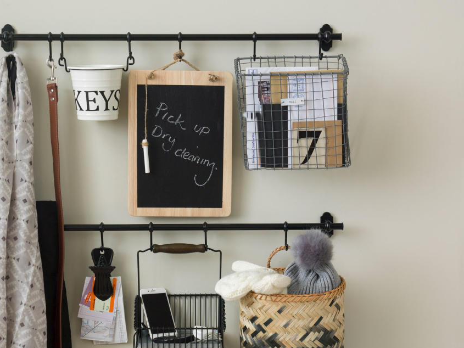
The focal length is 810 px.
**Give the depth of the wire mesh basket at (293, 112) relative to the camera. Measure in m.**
1.77

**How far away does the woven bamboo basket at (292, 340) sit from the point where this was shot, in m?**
1.75

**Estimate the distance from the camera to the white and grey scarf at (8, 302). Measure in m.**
1.82

